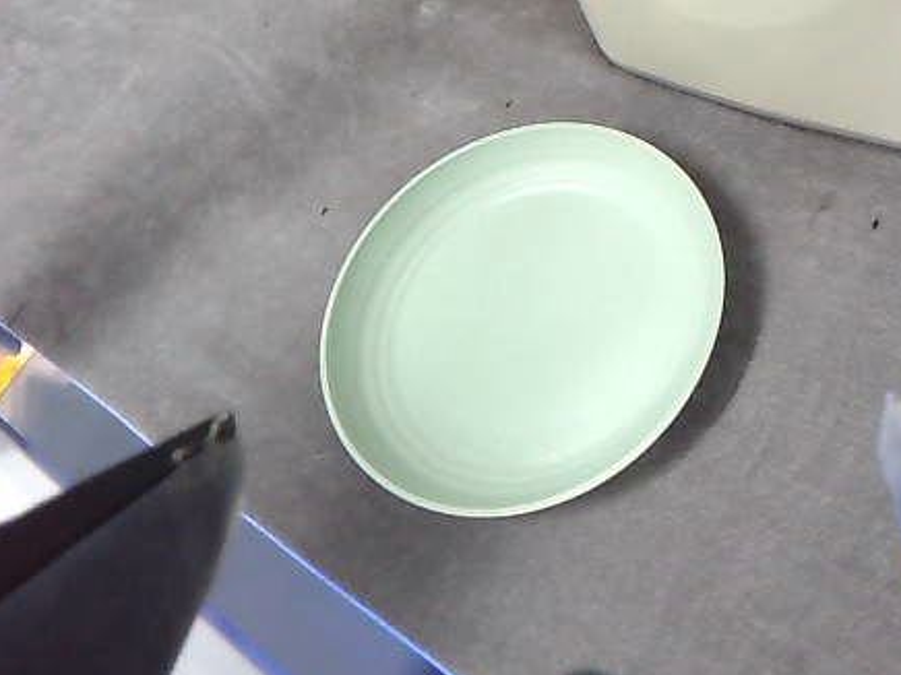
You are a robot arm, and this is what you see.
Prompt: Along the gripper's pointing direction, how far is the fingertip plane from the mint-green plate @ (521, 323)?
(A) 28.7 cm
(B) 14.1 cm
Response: (A)

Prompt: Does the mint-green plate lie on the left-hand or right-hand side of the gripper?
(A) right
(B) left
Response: (B)

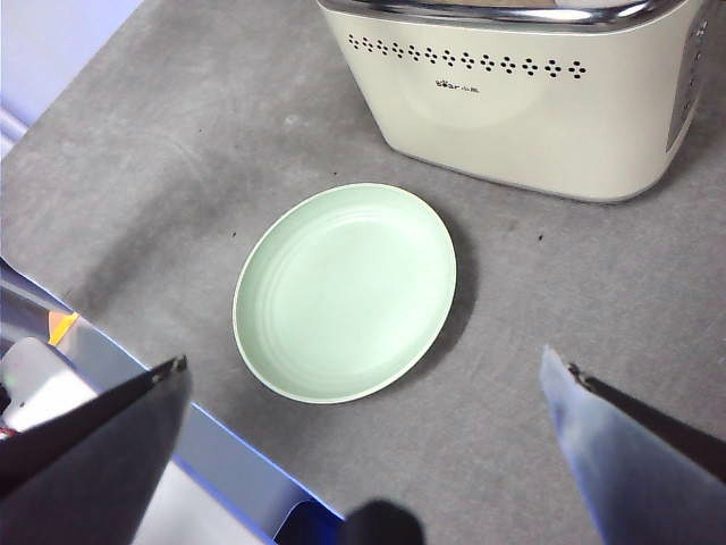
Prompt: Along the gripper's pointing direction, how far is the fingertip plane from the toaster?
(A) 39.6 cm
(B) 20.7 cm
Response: (B)

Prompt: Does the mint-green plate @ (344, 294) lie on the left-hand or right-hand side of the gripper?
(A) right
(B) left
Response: (B)

